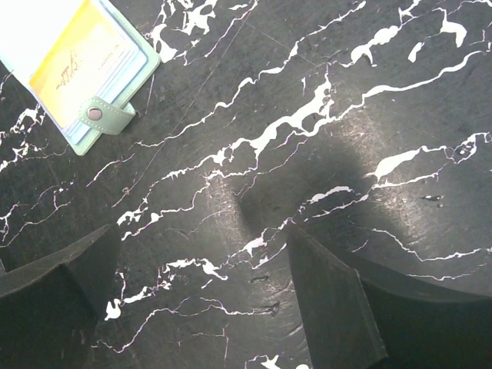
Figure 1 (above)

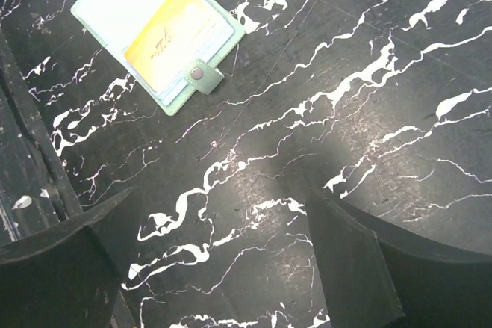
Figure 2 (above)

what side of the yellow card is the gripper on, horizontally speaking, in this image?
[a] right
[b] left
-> [a]
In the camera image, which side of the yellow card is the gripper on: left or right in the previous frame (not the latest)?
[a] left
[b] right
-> [b]
